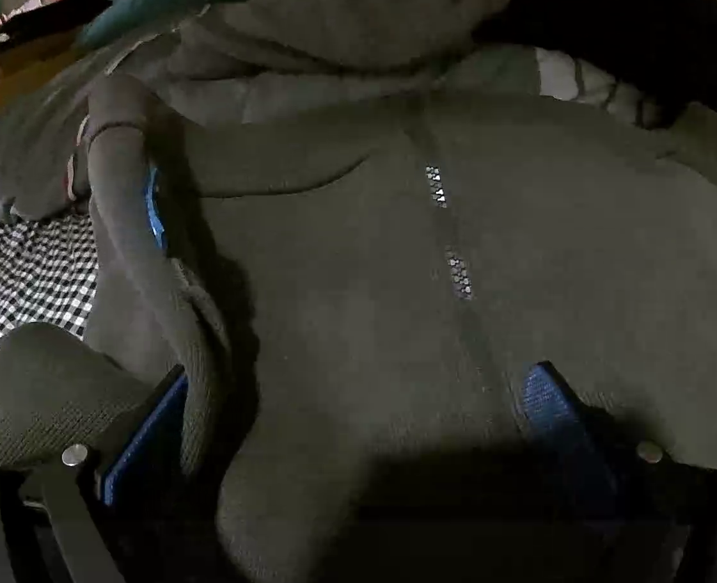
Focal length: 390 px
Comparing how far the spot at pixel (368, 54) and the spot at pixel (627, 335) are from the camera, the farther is the spot at pixel (368, 54).
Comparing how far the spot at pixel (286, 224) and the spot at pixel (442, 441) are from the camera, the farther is the spot at pixel (286, 224).
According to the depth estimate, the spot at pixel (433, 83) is 11.8 inches from the camera.
